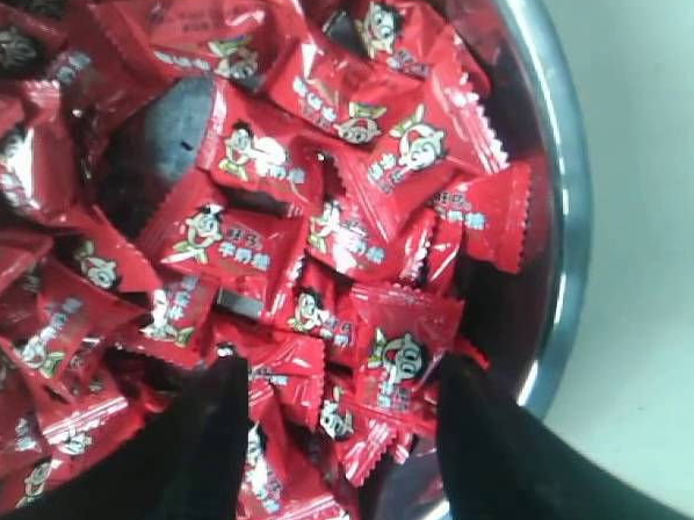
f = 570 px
The surface at x=674, y=399 from the candies at x=281, y=161, distance?
(A) 8.9 centimetres (B) 14.6 centimetres
Answer: B
the surface at x=30, y=361 or the surface at x=674, y=399 nearer to camera
(A) the surface at x=30, y=361 (B) the surface at x=674, y=399
Answer: A
How far is the surface at x=583, y=397 from me, looking through this camera?
(A) 3.0 centimetres (B) 10.2 centimetres (C) 18.9 centimetres (D) 5.5 centimetres
Answer: C
Distance, the surface at x=457, y=156 to the surface at x=351, y=147?
(A) 3.3 centimetres (B) 6.6 centimetres
Answer: A
How far is the candies at x=281, y=161 from me, looking through this camera?
(A) 25.6 centimetres (B) 8.7 centimetres (C) 14.9 centimetres (D) 5.1 centimetres
Answer: C
Report the point-to-point distance between the surface at x=30, y=361 and the surface at x=583, y=397.
(A) 30.9 centimetres (B) 16.8 centimetres
Answer: B
between the surface at x=457, y=156 and the surface at x=351, y=147 which is further from camera
(A) the surface at x=457, y=156 (B) the surface at x=351, y=147
Answer: B
Looking at this photo, what's the depth of the surface at x=194, y=441?
(A) 12.4 centimetres (B) 8.3 centimetres (C) 27.8 centimetres (D) 18.6 centimetres
Answer: B
